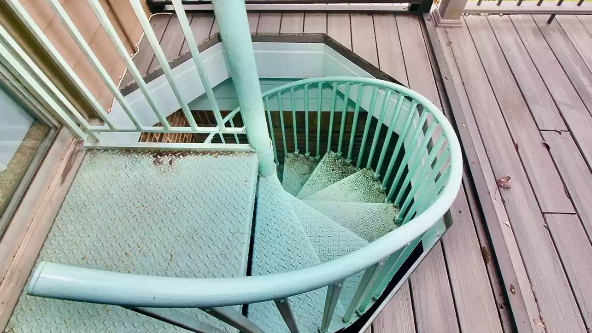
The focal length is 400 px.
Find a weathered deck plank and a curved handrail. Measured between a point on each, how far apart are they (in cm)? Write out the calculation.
Weathered deck plank: at (519, 119), depth ≈ 200.9 cm
Curved handrail: at (251, 286), depth ≈ 86.7 cm
Difference across the image ≈ 125.2 cm
Depth difference = 200.9 − 86.7 = 114.2 cm
Straight-line distance = √(difference across the image² + depth difference²) = √(125.2² + 114.2²) = 169.5 cm
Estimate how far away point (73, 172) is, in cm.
166.5
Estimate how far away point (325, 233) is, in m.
1.767
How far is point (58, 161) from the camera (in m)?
1.625
